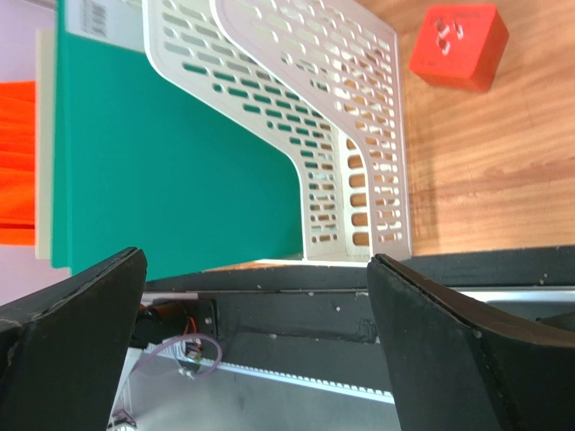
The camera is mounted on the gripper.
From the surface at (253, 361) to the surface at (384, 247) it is 13.0 inches.
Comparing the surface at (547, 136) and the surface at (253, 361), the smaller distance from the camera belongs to the surface at (547, 136).
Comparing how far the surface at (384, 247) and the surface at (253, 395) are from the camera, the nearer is the surface at (384, 247).
